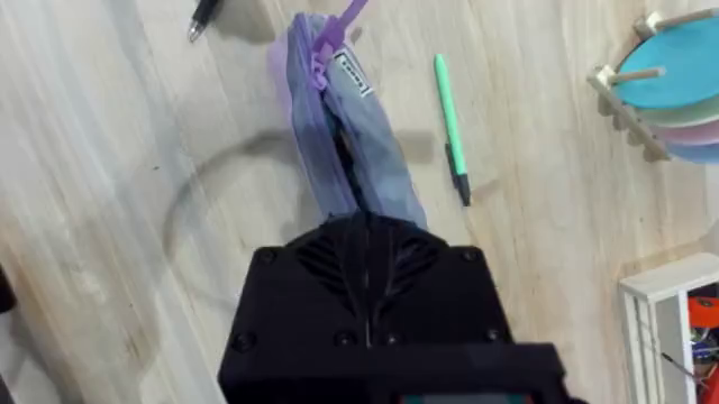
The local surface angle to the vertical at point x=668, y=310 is 0 deg.
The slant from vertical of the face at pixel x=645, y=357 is 82 deg.
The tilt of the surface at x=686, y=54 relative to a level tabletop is 78 deg.
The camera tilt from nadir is 14 deg.
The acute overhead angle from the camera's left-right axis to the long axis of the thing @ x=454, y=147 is 76 deg.
